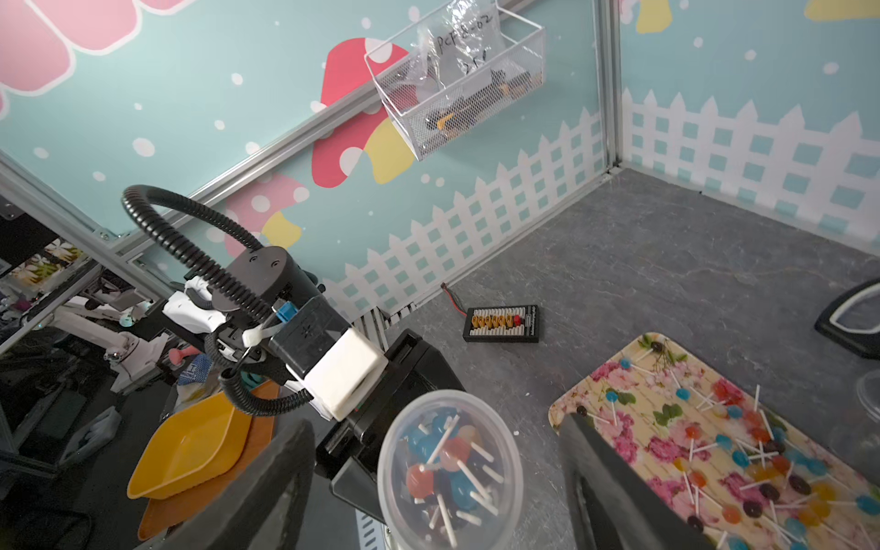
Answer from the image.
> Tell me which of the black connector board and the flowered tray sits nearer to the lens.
Going with the flowered tray.
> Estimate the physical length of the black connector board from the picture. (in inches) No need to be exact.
Around 6 inches, longest side.
